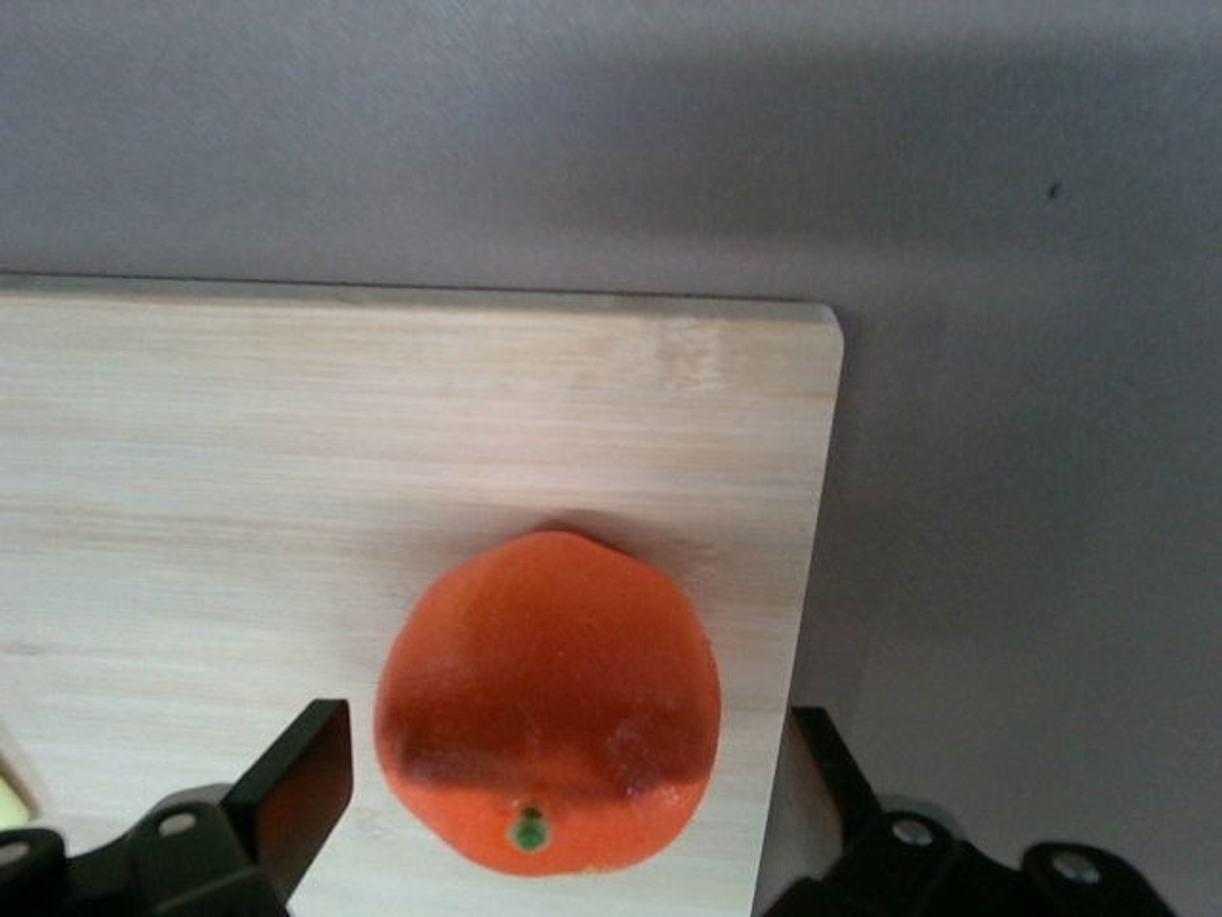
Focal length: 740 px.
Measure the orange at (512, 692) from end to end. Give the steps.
Physical span ≈ 7.0 cm
Edge pixels: (393, 643), (710, 775)
Span in the image = √((710 - 393)² + (775 - 643)²) = 343 px
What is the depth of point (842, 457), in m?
0.18
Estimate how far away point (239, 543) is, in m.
0.19
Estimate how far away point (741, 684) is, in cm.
19.9
